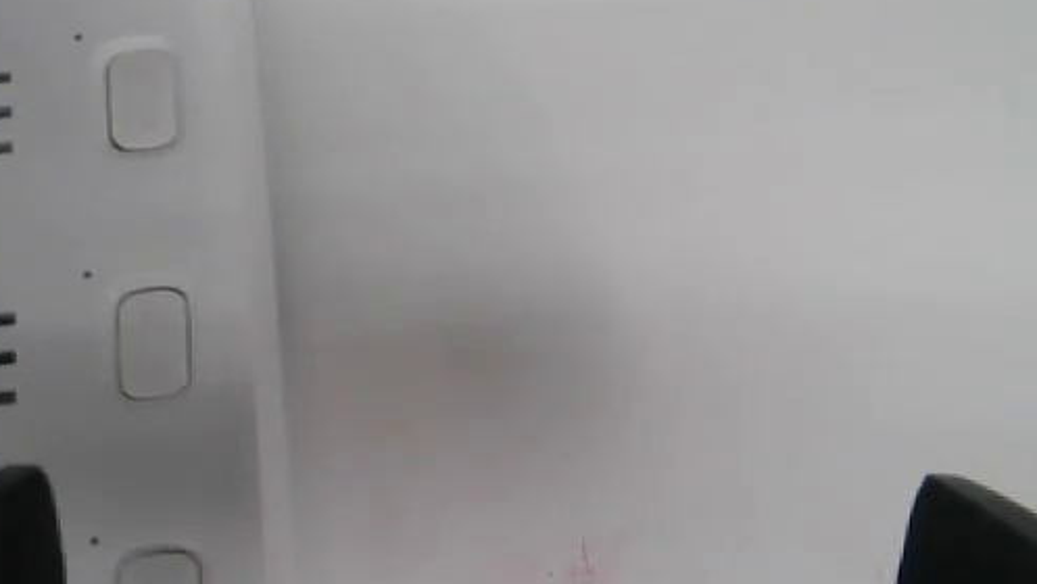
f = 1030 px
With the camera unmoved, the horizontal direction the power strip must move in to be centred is right.
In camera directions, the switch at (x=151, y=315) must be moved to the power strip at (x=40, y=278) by 1.9 centimetres left, 0.6 centimetres up and 0.3 centimetres forward.
